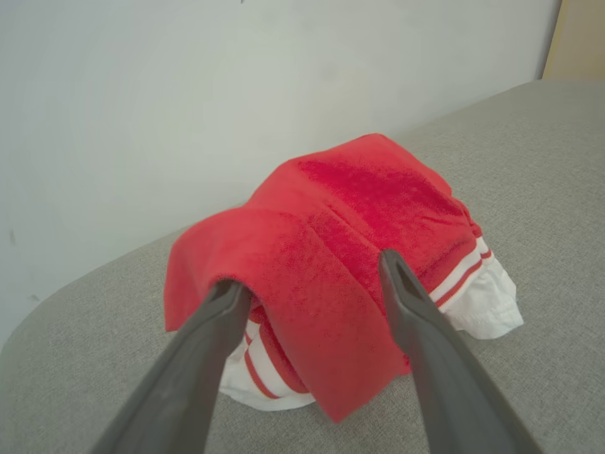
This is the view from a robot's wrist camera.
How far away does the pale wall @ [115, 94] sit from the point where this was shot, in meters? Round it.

Looks like 0.38 meters.

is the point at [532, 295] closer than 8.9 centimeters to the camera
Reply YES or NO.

NO

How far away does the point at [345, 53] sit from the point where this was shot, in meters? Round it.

Roughly 0.49 meters from the viewpoint.

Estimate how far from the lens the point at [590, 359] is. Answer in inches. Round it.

Maybe 5 inches.

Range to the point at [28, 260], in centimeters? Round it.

It's 39 centimeters away.

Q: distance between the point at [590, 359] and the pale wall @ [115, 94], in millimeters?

The distance is about 487 millimeters.

